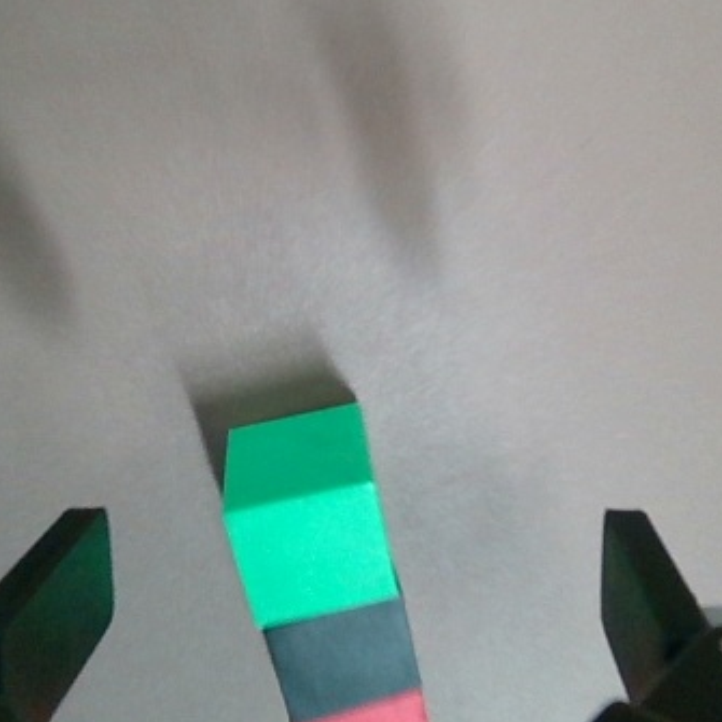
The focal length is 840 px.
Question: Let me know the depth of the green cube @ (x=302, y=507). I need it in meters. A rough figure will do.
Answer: 0.18 m

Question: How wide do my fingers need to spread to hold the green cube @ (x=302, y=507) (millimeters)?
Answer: 33 mm

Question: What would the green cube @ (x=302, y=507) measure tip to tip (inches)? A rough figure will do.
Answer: 2 in

